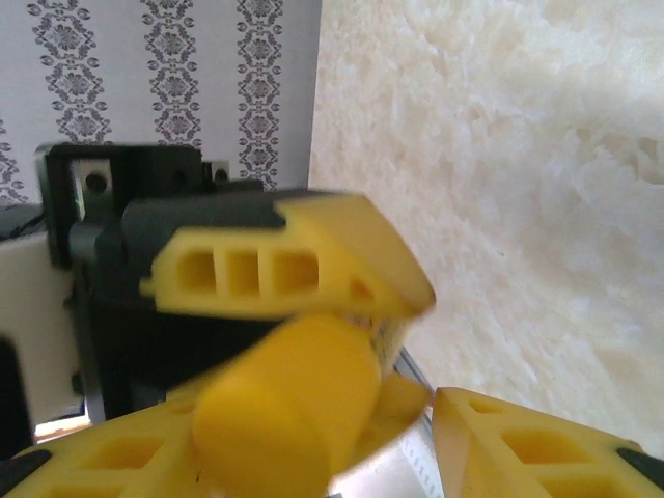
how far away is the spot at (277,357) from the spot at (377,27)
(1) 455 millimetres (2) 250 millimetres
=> 1
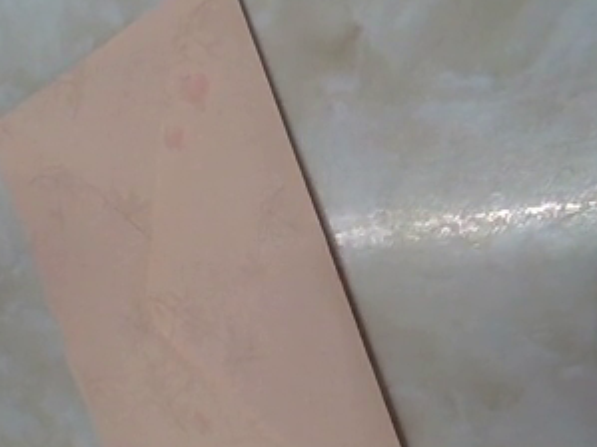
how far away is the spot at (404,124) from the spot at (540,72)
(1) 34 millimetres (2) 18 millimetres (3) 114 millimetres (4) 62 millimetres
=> 1
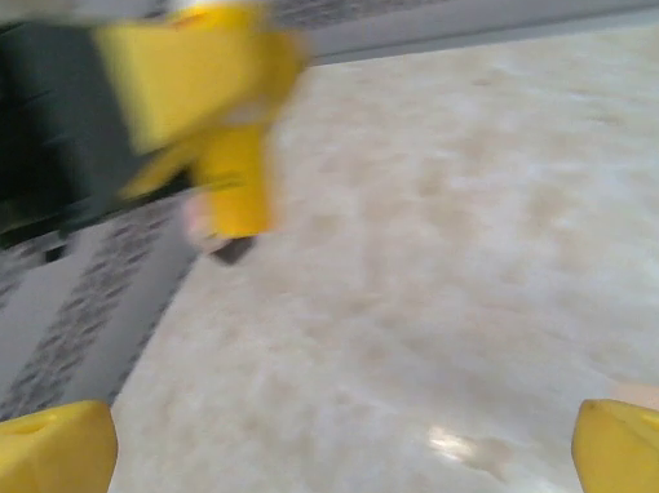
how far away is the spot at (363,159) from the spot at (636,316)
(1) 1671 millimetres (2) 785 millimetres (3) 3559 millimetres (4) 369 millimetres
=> 4
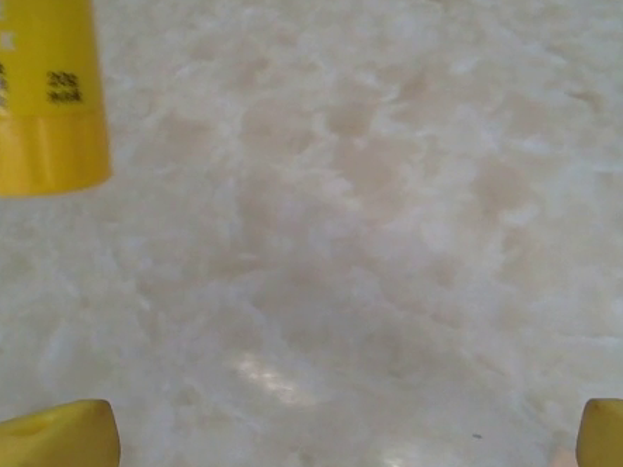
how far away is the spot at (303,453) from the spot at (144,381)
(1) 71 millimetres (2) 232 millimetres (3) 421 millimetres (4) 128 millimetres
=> 4
